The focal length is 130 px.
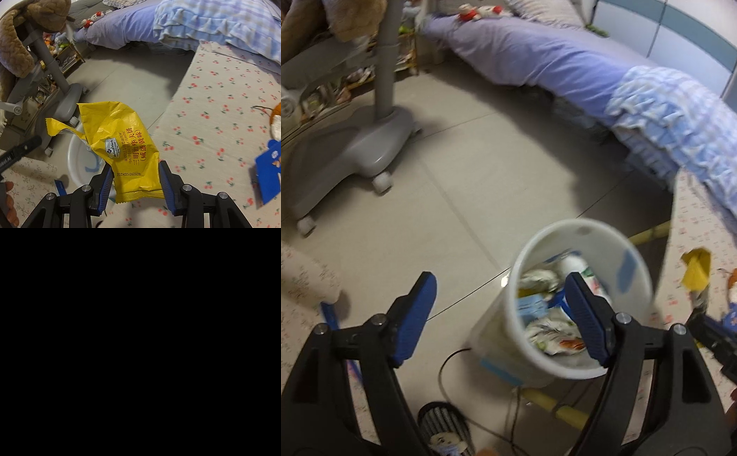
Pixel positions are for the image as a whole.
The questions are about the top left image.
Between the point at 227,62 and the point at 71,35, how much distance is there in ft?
5.71

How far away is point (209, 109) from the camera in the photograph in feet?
0.62

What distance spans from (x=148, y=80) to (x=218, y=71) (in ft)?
1.82

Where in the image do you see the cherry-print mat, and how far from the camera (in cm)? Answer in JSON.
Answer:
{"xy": [217, 86], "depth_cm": 20.6}

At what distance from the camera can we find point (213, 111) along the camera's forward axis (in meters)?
0.18

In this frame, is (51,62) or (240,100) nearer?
(240,100)

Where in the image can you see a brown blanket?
(9,46)

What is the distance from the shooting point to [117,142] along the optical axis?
0.11 meters

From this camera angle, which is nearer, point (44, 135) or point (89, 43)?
point (44, 135)

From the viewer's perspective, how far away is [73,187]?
1.705 feet

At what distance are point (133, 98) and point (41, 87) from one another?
1.23 metres

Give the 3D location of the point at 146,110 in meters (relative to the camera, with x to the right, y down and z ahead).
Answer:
(0.030, -0.020, 0.632)

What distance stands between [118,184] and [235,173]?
154 mm

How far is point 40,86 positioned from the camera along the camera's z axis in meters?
1.13

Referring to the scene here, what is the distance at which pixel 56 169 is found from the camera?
0.47 m

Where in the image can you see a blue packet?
(274, 172)

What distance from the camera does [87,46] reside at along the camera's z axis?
1.46m

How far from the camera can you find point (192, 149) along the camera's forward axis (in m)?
0.16

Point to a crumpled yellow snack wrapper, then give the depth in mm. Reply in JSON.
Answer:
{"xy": [123, 144], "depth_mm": 109}

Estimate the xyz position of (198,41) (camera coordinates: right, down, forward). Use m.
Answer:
(0.202, -0.260, 0.355)

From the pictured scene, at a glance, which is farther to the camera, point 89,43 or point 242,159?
point 89,43
